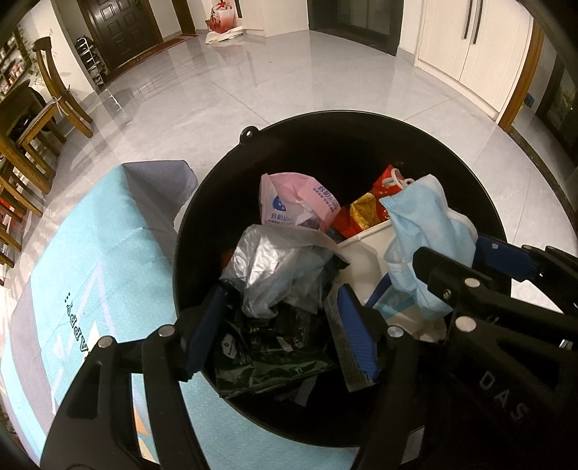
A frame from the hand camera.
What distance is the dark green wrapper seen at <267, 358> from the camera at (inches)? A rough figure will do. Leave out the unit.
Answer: 4
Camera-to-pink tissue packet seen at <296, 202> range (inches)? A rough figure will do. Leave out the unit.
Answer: 7
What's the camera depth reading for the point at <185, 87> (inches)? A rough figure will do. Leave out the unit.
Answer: 39
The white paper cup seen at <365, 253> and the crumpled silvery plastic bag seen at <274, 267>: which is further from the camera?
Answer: white paper cup
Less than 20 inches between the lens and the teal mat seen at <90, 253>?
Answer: yes
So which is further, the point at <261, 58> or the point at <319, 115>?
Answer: point at <261, 58>
